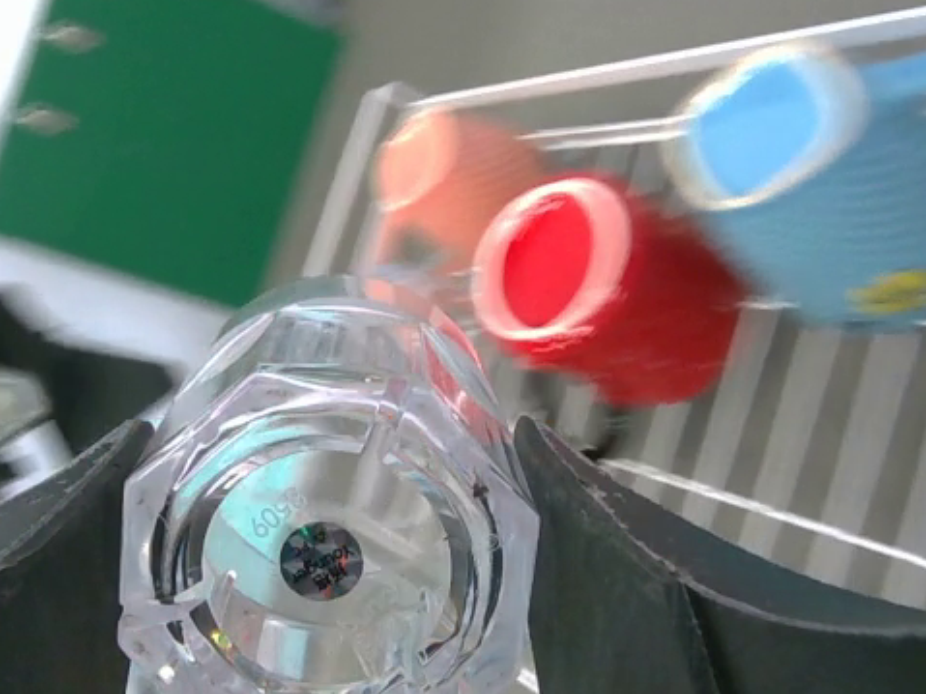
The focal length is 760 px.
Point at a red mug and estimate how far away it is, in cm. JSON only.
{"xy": [604, 289], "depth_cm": 28.8}
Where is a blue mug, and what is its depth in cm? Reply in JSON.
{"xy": [814, 163], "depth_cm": 21.8}
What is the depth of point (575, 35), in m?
0.53
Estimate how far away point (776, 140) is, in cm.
22.9
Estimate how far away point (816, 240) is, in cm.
23.5
